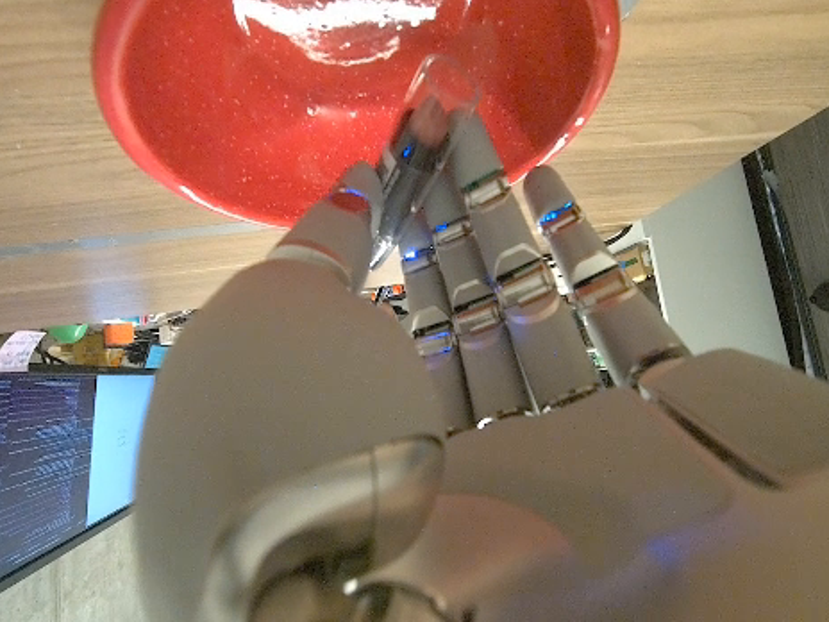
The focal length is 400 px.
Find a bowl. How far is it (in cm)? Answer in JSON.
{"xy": [281, 122], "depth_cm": 19.0}
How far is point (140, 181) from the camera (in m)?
0.245
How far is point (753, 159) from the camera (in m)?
1.496
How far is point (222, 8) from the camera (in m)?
0.142
